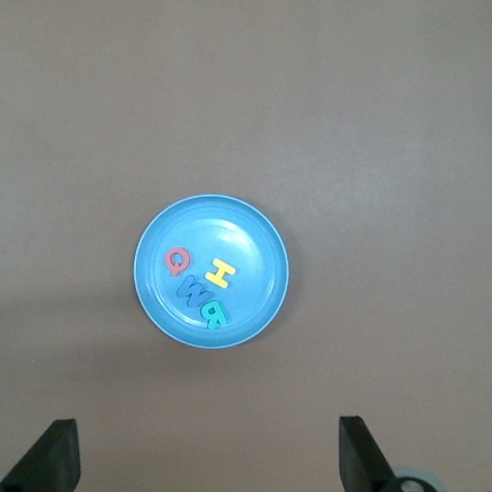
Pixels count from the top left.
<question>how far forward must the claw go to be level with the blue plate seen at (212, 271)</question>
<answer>42.1 cm</answer>
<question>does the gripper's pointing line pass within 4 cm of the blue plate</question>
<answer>Yep</answer>
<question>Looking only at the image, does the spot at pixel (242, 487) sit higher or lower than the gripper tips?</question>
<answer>Lower</answer>
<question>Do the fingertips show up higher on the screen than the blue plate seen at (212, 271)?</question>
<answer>Nope</answer>
